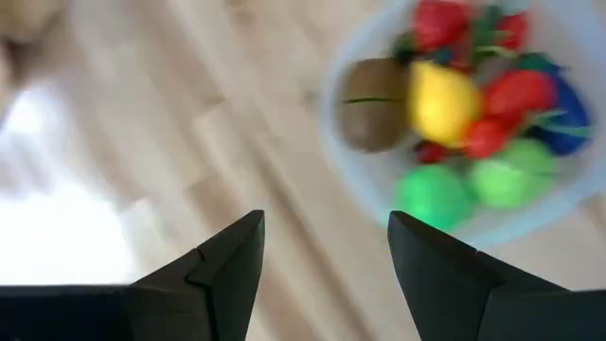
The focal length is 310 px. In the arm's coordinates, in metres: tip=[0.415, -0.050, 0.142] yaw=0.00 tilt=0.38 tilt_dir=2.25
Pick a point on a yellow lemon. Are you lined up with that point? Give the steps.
Yellow lemon: pixel (443, 99)
Where the gripper would land: (361, 187)
Error right in the image ~ 0.053 m
Error up in the image ~ 0.060 m
Image right, in the arm's axes = (cos(yaw), sin(yaw)) = (cos(0.00), sin(0.00)) = (1.000, 0.000)
Image up, in the arm's axes = (-sin(yaw), cos(yaw)) = (0.000, 1.000)
Move = error right * image right + error up * image up = 0.053 * (1.000, 0.000) + 0.060 * (0.000, 1.000) = (0.053, 0.060) m
Goal = tip + move = (0.415, -0.050) + (0.053, 0.060) = (0.468, 0.010) m
Length of the move = sqrt(0.053**2 + 0.060**2) = 0.080 m
Lined up (within 0.02 m)? 0.080 >= 0.02, so no
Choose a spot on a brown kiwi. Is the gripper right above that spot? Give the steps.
Brown kiwi: pixel (372, 119)
Where the gripper would land: (361, 187)
Error right in the image ~ 0.010 m
Error up in the image ~ 0.049 m
Image right, in the arm's axes = (cos(yaw), sin(yaw)) = (cos(0.00), sin(0.00)) = (1.000, 0.000)
Image up, in the arm's axes = (-sin(yaw), cos(yaw)) = (0.000, 1.000)
Move = error right * image right + error up * image up = 0.010 * (1.000, 0.000) + 0.049 * (0.000, 1.000) = (0.010, 0.049) m
Goal = tip + move = (0.415, -0.050) + (0.010, 0.049) = (0.425, -0.001) m
Length of the move = sqrt(0.010**2 + 0.049**2) = 0.050 m
Lined up (within 0.02 m)? 0.050 >= 0.02, so no
